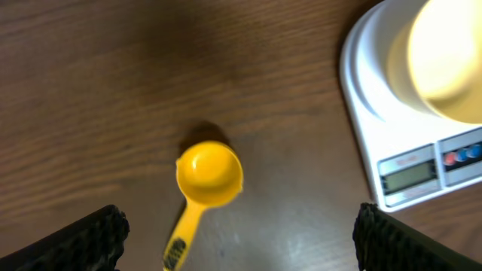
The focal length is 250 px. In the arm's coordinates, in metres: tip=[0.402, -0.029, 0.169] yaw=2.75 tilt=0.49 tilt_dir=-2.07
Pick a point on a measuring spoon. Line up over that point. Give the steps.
Measuring spoon: pixel (209, 173)
Going straight down, the gripper lands at: (232, 172)
Error right in the picture ≈ -0.025 m
Error up in the picture ≈ -0.003 m
Picture right, in the arm's axes = (cos(yaw), sin(yaw)) = (cos(2.75), sin(2.75)) = (-0.924, 0.382)
Picture up, in the arm's axes = (-sin(yaw), cos(yaw)) = (-0.382, -0.924)
Move = error right × picture right + error up × picture up = -0.025 × (-0.924, 0.382) + (-0.003) × (-0.382, -0.924) = (0.024, -0.007) m
New position = tip + move = (0.402, -0.029) + (0.024, -0.007) = (0.426, -0.036) m
Length of the move = √(0.024² + (-0.007)²) = 0.025 m
Lined up before the move (within 0.02 m)? 0.025 ≥ 0.02, so no
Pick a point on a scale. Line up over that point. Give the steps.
Scale: pixel (369, 151)
Going straight down, the gripper lands at: (232, 172)
Error right in the picture ≈ 0.145 m
Error up in the picture ≈ 0.023 m
Picture right, in the arm's axes = (cos(yaw), sin(yaw)) = (cos(2.75), sin(2.75)) = (-0.924, 0.382)
Picture up, in the arm's axes = (-sin(yaw), cos(yaw)) = (-0.382, -0.924)
Move = error right × picture right + error up × picture up = 0.145 × (-0.924, 0.382) + 0.023 × (-0.382, -0.924) = (-0.143, 0.034) m
New position = tip + move = (0.402, -0.029) + (-0.143, 0.034) = (0.259, 0.005) m
Length of the move = √((-0.143)² + 0.034²) = 0.147 m
Lined up before the move (within 0.02 m)? 0.147 ≥ 0.02, so no
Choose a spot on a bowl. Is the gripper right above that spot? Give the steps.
Bowl: pixel (452, 60)
Going straight down, the gripper lands at: (232, 172)
Error right in the picture ≈ 0.216 m
Error up in the picture ≈ 0.114 m
Picture right, in the arm's axes = (cos(yaw), sin(yaw)) = (cos(2.75), sin(2.75)) = (-0.924, 0.382)
Picture up, in the arm's axes = (-sin(yaw), cos(yaw)) = (-0.382, -0.924)
Move = error right × picture right + error up × picture up = 0.216 × (-0.924, 0.382) + 0.114 × (-0.382, -0.924) = (-0.243, -0.023) m
New position = tip + move = (0.402, -0.029) + (-0.243, -0.023) = (0.159, -0.052) m
Length of the move = √((-0.243)² + (-0.023)²) = 0.244 m
Lined up (within 0.02 m)? 0.244 ≥ 0.02, so no
